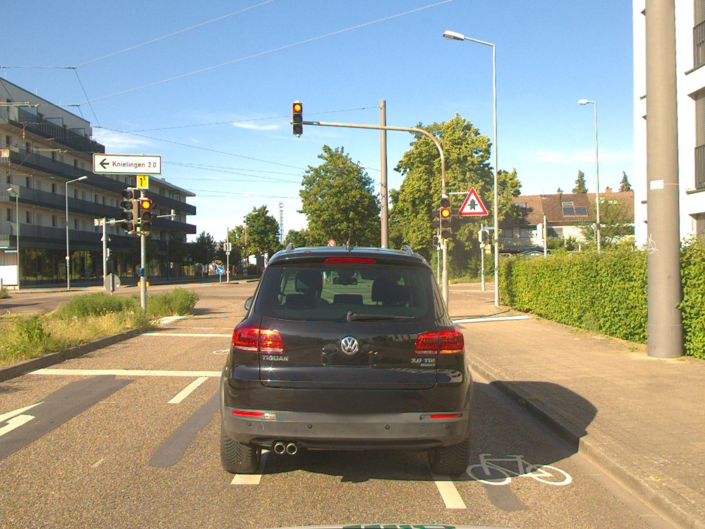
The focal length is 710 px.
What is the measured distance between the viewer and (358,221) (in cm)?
6757

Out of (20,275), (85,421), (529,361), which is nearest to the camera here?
(85,421)

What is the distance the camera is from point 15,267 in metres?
57.8

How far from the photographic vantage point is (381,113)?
51792 millimetres

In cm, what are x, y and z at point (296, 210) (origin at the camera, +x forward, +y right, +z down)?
(6987, -546, -500)

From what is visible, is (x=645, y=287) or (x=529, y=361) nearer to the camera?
(x=529, y=361)

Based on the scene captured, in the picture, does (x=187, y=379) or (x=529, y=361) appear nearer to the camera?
(x=187, y=379)

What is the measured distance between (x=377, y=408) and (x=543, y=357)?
22.8 ft

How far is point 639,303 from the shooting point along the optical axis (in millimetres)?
12460

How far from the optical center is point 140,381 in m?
9.35

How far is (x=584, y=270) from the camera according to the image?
597 inches

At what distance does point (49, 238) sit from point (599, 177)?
172 ft

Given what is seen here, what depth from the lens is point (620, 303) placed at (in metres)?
13.2

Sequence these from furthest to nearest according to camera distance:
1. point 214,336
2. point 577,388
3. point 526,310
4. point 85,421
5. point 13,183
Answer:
point 13,183, point 526,310, point 214,336, point 577,388, point 85,421

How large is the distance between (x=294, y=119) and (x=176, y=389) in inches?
461

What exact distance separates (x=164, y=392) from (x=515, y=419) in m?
4.20

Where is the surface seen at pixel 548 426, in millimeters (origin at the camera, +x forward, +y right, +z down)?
(7049, 1945, 1535)

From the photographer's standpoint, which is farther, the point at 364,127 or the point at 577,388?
the point at 364,127

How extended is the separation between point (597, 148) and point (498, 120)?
391 inches

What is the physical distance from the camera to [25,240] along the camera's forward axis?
5813 centimetres

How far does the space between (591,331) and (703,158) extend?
588 cm

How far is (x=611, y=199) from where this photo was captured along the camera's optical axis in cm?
6301

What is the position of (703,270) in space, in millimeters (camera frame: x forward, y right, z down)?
(10524, 5222, 83)
